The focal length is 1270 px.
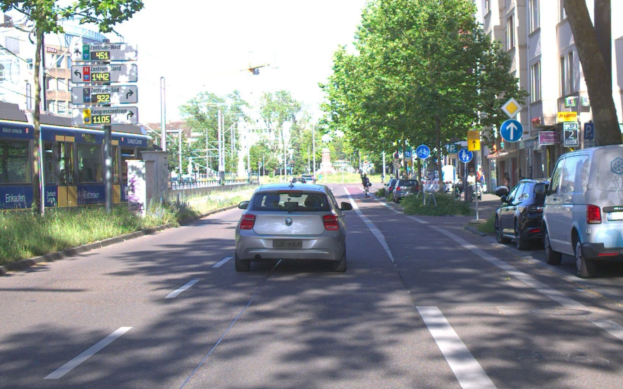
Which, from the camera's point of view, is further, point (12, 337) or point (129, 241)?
point (129, 241)

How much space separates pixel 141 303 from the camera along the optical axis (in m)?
15.0

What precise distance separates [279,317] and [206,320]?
835mm

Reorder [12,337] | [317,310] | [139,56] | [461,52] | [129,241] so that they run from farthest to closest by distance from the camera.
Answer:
1. [461,52]
2. [139,56]
3. [129,241]
4. [317,310]
5. [12,337]

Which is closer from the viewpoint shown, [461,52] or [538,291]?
[538,291]

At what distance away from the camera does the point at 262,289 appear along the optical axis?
55.3 feet

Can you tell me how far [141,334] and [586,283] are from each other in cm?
828

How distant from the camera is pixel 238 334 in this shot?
12236mm

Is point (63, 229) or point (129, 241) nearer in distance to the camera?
point (63, 229)

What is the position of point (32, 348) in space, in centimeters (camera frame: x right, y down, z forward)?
(-244, 134, 1115)

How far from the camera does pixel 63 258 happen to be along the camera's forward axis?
22457 millimetres

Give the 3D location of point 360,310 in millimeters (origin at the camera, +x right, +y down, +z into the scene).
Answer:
(560, 1310, 14435)

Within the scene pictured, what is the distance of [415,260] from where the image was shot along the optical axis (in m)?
22.9

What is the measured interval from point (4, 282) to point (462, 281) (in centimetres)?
648

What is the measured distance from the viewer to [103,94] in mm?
34889

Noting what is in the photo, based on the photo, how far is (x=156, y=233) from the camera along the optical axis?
1236 inches

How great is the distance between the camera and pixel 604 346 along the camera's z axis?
11557mm

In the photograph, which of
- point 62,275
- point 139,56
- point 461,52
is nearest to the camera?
point 62,275

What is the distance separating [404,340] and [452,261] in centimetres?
1064

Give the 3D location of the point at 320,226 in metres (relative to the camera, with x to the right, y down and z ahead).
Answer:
(0.13, 0.47, 19.11)

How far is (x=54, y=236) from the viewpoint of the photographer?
2369 centimetres

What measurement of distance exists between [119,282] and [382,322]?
18.6 feet

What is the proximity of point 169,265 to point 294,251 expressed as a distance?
113 inches
